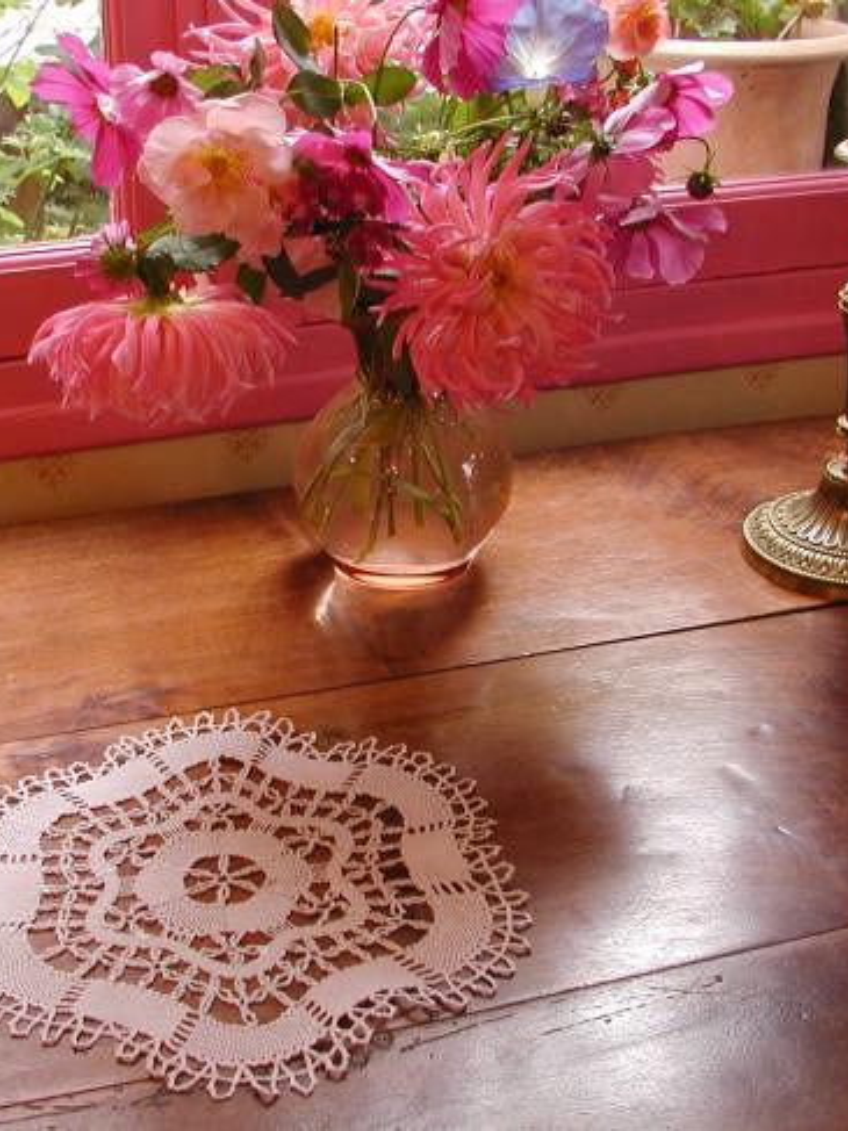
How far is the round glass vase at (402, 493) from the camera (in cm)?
109.3
